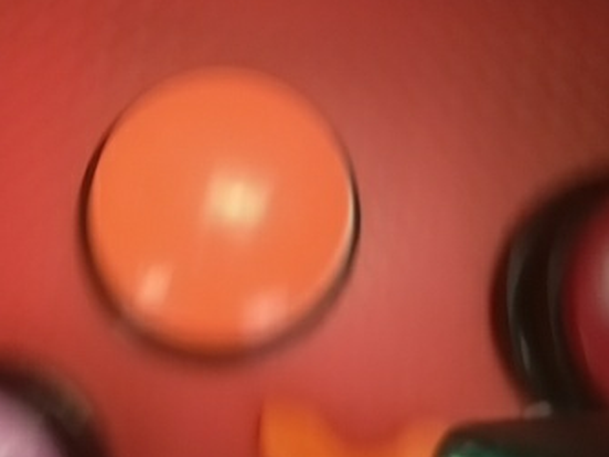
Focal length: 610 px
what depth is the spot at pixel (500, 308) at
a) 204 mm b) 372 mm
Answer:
a) 204 mm
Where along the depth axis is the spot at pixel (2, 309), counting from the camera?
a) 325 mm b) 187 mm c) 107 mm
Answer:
b) 187 mm
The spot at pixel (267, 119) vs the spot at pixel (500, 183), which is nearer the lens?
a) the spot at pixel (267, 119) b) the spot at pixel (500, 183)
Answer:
a) the spot at pixel (267, 119)
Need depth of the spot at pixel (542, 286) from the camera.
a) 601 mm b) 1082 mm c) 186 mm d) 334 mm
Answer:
c) 186 mm
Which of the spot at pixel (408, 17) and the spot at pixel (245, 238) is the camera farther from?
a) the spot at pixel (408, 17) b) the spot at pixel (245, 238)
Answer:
a) the spot at pixel (408, 17)
